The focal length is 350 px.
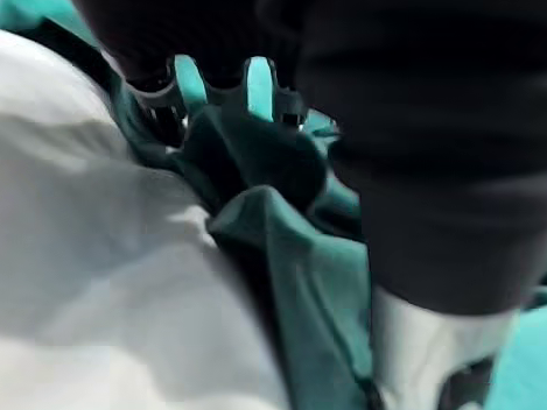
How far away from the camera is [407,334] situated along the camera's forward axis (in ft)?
0.235

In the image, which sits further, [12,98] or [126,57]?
[12,98]

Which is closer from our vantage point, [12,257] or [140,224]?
[12,257]

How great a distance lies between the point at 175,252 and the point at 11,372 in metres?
0.052

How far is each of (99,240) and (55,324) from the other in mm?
31

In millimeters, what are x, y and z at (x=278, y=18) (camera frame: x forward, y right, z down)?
(66, 1, -34)

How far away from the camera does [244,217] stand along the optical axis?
119 millimetres

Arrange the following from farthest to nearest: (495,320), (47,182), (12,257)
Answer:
(47,182) > (12,257) > (495,320)

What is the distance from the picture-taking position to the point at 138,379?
3.08 inches

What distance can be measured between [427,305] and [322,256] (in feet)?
0.126

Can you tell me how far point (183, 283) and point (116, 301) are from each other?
1.9 cm

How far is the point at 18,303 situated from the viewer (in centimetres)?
8.2

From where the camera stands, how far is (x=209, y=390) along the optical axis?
0.079 meters

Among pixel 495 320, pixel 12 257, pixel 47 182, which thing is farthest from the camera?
pixel 47 182

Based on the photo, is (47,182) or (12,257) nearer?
(12,257)

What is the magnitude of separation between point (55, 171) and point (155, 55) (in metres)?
0.052

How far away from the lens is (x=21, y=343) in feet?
0.246

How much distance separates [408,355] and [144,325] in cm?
6.5

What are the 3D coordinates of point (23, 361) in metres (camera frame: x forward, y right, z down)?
(0.072, -0.053, 0.033)

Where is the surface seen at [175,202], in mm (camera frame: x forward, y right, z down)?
(131, -37, -1)

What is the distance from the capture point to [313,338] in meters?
0.093

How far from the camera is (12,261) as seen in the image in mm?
90

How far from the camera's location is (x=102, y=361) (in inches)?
3.10
